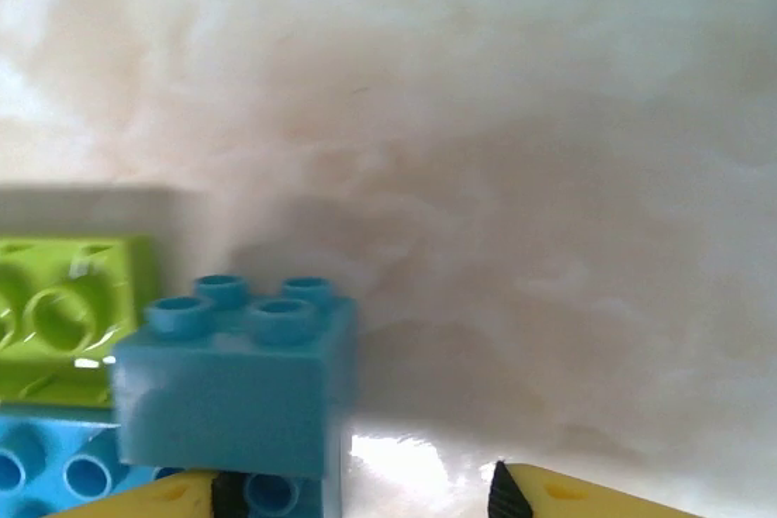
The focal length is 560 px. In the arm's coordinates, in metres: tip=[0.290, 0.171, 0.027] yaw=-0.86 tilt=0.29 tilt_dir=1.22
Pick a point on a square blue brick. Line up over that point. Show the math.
Square blue brick: pixel (244, 375)
Where the gripper would land: (379, 437)
Offset right in the image ≈ -0.016 m
Offset up in the image ≈ 0.024 m
Image right, in the arm's axes = (cos(yaw), sin(yaw)) = (cos(-0.86), sin(-0.86)) = (0.652, -0.758)
Image up, in the arm's axes = (-sin(yaw), cos(yaw)) = (0.758, 0.652)
Move = offset right × image right + offset up × image up = -0.016 × (0.652, -0.758) + 0.024 × (0.758, 0.652) = (0.008, 0.028) m
Goal = tip + move = (0.290, 0.171) + (0.008, 0.028) = (0.298, 0.199) m
Length of the move = √(0.008² + 0.028²) = 0.029 m
Lined up before the move (within 0.02 m)? 0.029 ≥ 0.02, so no
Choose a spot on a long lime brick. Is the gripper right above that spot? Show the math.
Long lime brick: pixel (19, 318)
Where the gripper would land: (379, 437)
Offset right in the image ≈ -0.068 m
Offset up in the image ≈ 0.025 m
Image right, in the arm's axes = (cos(yaw), sin(yaw)) = (cos(-0.86), sin(-0.86)) = (0.652, -0.758)
Image up, in the arm's axes = (-sin(yaw), cos(yaw)) = (0.758, 0.652)
Move = offset right × image right + offset up × image up = -0.068 × (0.652, -0.758) + 0.025 × (0.758, 0.652) = (-0.025, 0.068) m
Goal = tip + move = (0.290, 0.171) + (-0.025, 0.068) = (0.265, 0.239) m
Length of the move = √((-0.025)² + 0.068²) = 0.072 m
Lined up (within 0.02 m)? 0.072 ≥ 0.02, so no
